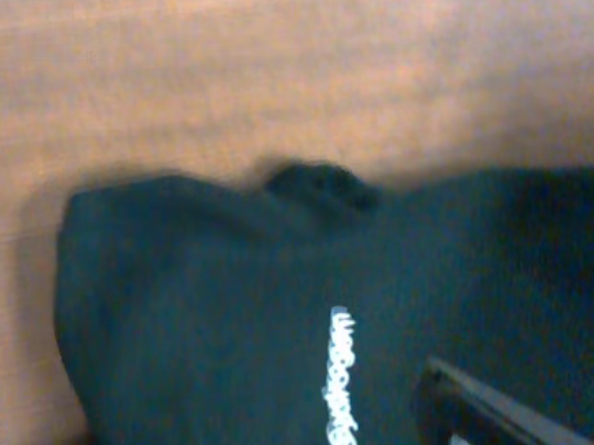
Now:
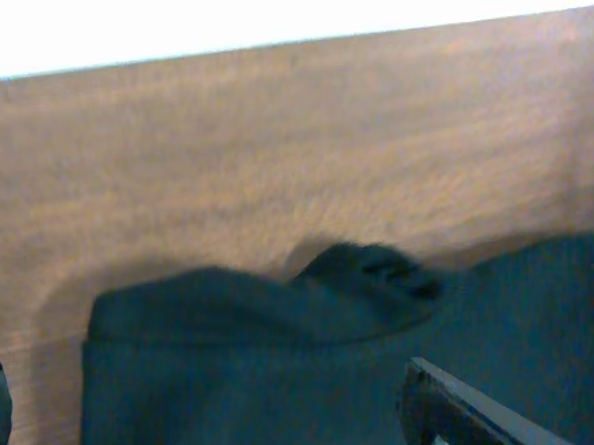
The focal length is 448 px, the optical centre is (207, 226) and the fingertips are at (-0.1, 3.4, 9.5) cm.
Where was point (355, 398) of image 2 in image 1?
[295, 291]
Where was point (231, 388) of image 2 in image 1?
[188, 275]
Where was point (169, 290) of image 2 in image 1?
[137, 192]
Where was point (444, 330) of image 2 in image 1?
[377, 240]
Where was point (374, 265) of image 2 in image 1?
[322, 180]
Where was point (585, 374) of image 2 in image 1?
[492, 283]
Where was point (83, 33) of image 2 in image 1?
out of view
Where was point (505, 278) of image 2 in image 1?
[438, 201]
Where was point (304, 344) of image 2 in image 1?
[254, 242]
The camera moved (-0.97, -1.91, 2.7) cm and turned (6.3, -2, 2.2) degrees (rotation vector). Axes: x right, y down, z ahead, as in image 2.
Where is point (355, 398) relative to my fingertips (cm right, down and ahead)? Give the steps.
Match in image 1: (295, 291)
Lens distortion: small
With the camera's turn undone = (295, 291) rotated by (-6.3, 2, -2.2) degrees = (317, 339)
Parallax in y = 339 − 398 = -59 px
Pixels from centre = 339 − 226 = 113 px
Depth = (focal length × move down − pixels from centre × move ahead) ÷ parallax = (448 × (-1.91) − 113 × 2.7) ÷ (-59) = (-855.68 − 305.1) ÷ (-59) = -1160.78 ÷ (-59) = 19.7 cm
Right of the camera ≈ 6.6 cm
Down from the camera ≈ 7.7 cm
From the fingertips = (right, down, depth) − fingertips = (6.6, 7.7, 19.7) − (-0.1, 3.4, 9.5) = (6.7, 4.3, 10.2) cm
Between the fingers? no
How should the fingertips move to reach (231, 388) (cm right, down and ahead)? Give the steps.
Match in image 1: (188, 275)
Lens distortion: small
With the camera's turn undone = (188, 275) rotated by (-6.3, 2, -2.2) degrees = (206, 326)
Parallax in y = 326 − 388 = -62 px
Pixels from centre = 326 − 226 = 100 px
Depth = (focal length × move down − pixels from centre × move ahead) ÷ parallax = (448 × (-1.91) − 100 × 2.7) ÷ (-62) = (-855.68 − 270) ÷ (-62) = -1125.68 ÷ (-62) = 18.2 cm
Right of the camera = (x − centre x) × depth ÷ focal length = (231 − 207) × 18.2 ÷ 448 = 1.0 cm
Down from the camera = (y − centre y) × depth ÷ focal length = (388 − 226) × 18.2 ÷ 448 = 6.6 cm
From the fingertips = (right, down, depth) − fingertips = (1.0, 6.6, 18.2) − (-0.1, 3.4, 9.5) = (1.1, 3.2, 8.7) cm
Between the fingers? no
